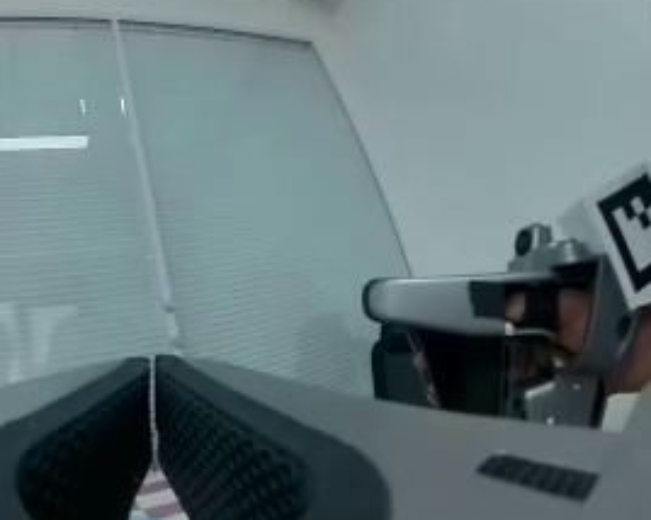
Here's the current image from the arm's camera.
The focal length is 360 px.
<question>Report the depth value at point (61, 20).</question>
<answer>95.8 centimetres</answer>
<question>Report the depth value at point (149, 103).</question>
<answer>114.3 centimetres</answer>
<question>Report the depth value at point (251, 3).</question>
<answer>168.1 centimetres</answer>
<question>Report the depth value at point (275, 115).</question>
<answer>153.2 centimetres</answer>
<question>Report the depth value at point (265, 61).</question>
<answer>160.6 centimetres</answer>
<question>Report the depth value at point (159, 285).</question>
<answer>102.7 centimetres</answer>
